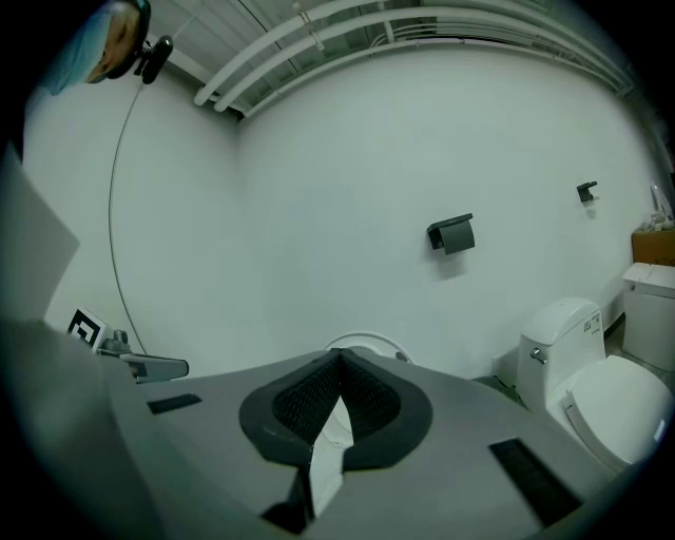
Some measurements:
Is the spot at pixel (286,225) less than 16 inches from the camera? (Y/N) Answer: N
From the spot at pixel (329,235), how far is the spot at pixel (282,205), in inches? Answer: About 15.0 inches
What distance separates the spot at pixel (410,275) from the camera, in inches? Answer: About 27.3 inches
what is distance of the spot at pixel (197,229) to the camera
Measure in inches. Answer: About 26.4 inches
